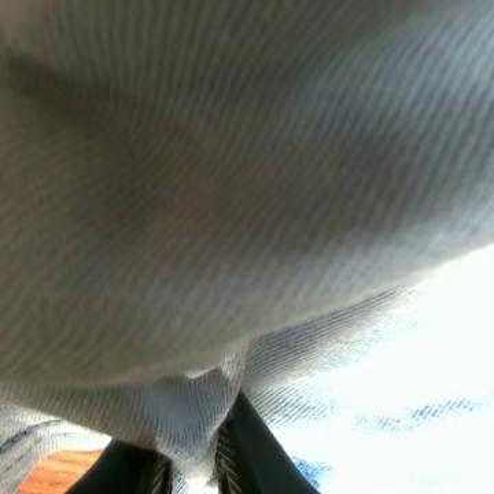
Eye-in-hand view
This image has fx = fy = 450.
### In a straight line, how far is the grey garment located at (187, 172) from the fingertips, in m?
0.058 m

